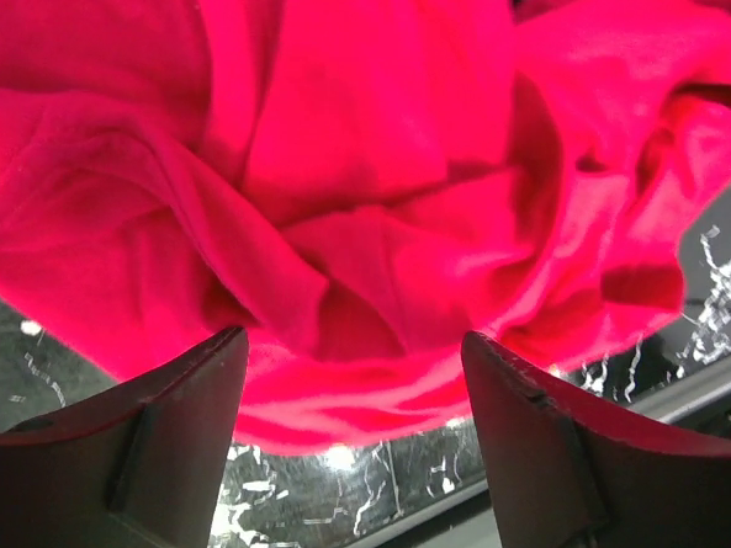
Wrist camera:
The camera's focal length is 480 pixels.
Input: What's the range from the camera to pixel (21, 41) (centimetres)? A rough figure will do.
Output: It's roughly 12cm from the lens.
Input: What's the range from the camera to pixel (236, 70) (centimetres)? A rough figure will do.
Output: It's roughly 13cm from the lens.
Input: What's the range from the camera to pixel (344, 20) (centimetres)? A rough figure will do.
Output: It's roughly 13cm from the lens.
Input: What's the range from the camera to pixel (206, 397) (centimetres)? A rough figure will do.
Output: It's roughly 11cm from the lens.
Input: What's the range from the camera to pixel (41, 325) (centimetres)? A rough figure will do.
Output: It's roughly 14cm from the lens.
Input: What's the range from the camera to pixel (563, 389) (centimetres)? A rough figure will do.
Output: It's roughly 10cm from the lens.
